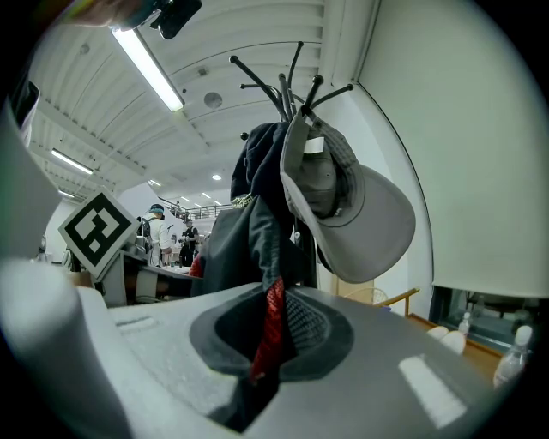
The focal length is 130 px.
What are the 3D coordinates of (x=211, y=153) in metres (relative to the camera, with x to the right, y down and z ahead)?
(-1.187, -1.222, 2.114)

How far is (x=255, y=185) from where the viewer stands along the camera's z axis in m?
0.201

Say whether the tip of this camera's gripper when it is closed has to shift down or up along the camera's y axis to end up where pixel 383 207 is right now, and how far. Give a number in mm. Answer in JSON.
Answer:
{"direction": "up", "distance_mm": 66}

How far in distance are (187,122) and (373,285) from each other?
2.911m

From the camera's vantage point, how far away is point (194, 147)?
1988 mm

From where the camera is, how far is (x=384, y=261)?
109 mm

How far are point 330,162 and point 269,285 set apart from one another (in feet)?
0.617

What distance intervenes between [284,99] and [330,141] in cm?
24.8

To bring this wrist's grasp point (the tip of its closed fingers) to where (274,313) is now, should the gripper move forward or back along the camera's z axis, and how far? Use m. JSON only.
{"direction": "back", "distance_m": 0.023}

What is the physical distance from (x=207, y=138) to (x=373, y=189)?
100.95 inches

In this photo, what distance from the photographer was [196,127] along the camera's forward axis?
161.1 centimetres

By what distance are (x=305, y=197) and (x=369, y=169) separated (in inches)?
4.09

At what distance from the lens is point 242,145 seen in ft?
6.920

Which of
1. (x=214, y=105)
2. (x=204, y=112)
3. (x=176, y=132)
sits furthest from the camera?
(x=176, y=132)

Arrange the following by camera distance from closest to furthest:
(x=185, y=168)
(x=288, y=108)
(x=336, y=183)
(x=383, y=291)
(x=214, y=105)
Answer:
(x=336, y=183)
(x=288, y=108)
(x=383, y=291)
(x=214, y=105)
(x=185, y=168)

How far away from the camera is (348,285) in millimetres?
1122

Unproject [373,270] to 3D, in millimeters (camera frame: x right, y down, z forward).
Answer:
(99, 52, 107)

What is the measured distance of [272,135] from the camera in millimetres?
225

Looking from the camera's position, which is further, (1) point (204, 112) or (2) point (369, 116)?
(1) point (204, 112)

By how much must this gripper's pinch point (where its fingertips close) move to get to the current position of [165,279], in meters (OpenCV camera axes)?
(-0.101, 0.007, -0.008)

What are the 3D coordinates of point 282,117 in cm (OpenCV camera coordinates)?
(1.8, -25.0, 27.3)

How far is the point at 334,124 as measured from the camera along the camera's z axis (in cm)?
118.4

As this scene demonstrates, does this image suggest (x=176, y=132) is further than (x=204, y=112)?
Yes

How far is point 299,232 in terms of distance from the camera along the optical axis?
0.692 ft

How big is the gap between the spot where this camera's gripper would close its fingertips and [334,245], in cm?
7.8

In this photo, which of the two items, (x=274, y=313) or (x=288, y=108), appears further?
(x=288, y=108)

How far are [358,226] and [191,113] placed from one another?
2.338 metres
